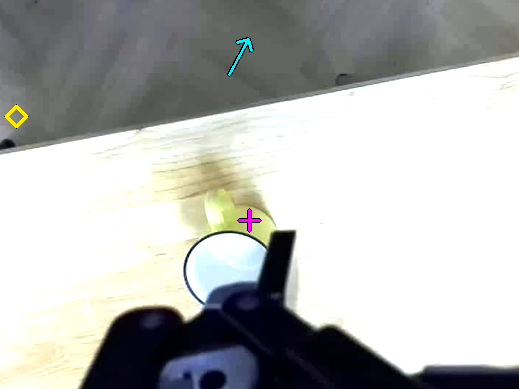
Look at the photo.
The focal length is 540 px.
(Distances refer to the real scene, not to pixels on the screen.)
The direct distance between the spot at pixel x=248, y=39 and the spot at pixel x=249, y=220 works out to 0.765m.
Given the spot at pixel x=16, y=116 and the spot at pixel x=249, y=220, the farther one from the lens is the spot at pixel x=16, y=116.
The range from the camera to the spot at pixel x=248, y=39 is 1.239m.
